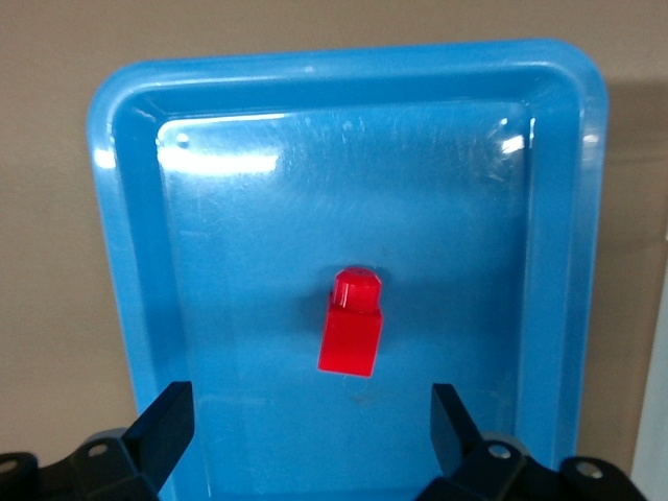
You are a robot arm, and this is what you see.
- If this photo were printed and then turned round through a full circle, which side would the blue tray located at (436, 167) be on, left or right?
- right
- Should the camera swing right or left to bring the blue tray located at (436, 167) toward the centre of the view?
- right
